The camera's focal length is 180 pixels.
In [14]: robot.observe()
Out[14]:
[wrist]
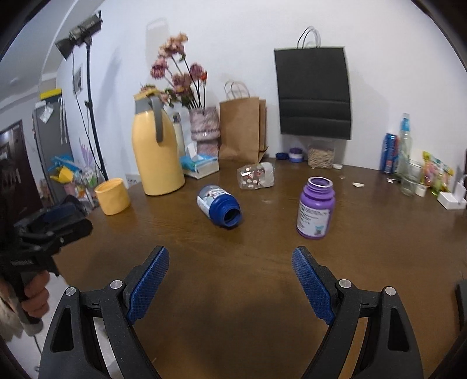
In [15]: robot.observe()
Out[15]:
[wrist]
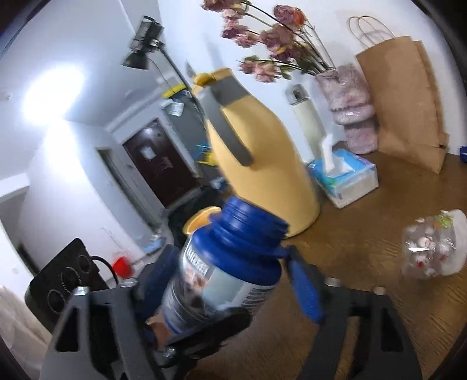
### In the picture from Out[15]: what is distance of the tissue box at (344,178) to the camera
26.3cm

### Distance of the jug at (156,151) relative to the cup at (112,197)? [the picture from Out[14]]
17.5cm

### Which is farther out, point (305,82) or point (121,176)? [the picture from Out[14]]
point (121,176)

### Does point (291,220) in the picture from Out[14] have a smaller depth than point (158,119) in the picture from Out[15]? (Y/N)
Y

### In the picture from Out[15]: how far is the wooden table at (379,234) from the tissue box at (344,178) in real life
11.4cm

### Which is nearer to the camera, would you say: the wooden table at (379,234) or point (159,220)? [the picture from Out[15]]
the wooden table at (379,234)

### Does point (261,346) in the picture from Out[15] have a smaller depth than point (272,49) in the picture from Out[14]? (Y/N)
Y

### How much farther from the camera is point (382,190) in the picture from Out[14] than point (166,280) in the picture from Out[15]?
32.1cm

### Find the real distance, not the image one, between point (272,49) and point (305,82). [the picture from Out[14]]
23.9cm

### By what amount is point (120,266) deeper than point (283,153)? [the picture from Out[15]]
197.5cm

